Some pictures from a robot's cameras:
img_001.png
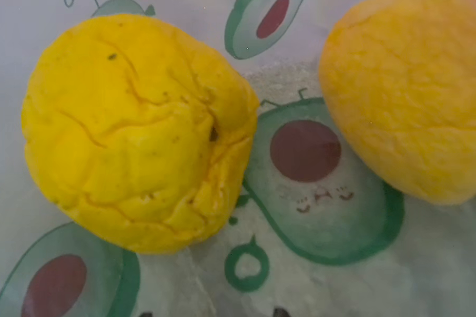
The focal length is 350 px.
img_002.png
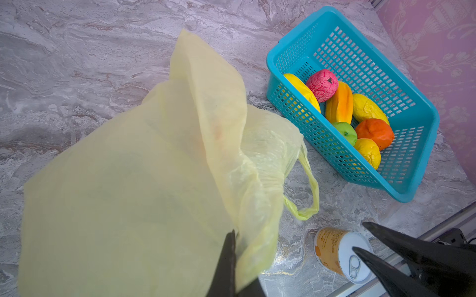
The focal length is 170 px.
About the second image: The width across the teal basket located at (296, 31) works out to 25 cm.
